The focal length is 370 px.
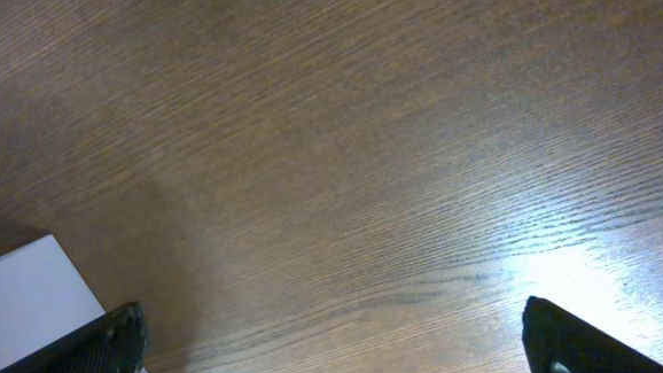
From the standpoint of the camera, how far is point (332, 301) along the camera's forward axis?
11.31 inches

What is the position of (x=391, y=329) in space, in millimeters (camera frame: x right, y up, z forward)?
(47, -112, 291)

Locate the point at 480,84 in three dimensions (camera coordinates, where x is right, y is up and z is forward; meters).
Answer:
(0.093, 0.064, 0.233)

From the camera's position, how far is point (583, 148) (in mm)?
240

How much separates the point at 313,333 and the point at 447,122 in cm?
19.1

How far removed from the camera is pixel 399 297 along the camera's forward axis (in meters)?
0.28

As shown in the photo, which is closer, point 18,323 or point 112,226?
point 18,323

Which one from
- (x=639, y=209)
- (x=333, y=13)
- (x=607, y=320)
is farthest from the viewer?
(x=607, y=320)

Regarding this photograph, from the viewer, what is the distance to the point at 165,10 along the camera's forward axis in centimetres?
23.5

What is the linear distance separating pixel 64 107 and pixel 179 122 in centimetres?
8.5

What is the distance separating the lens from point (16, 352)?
0.23m

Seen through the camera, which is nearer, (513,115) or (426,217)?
(513,115)

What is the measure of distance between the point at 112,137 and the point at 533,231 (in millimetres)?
304

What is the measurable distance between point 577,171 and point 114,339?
26.9 centimetres

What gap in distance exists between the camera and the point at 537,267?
10.50 inches

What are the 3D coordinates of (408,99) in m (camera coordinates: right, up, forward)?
(0.049, 0.056, 0.239)

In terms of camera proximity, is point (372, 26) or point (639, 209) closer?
point (372, 26)

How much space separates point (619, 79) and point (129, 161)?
32.8 centimetres

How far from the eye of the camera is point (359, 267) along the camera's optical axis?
27.7 centimetres

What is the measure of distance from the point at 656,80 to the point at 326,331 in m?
0.28

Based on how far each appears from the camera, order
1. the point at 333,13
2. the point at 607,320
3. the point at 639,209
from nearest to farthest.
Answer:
the point at 333,13, the point at 639,209, the point at 607,320

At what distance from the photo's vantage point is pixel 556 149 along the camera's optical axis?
0.792 ft

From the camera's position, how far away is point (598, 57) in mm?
224
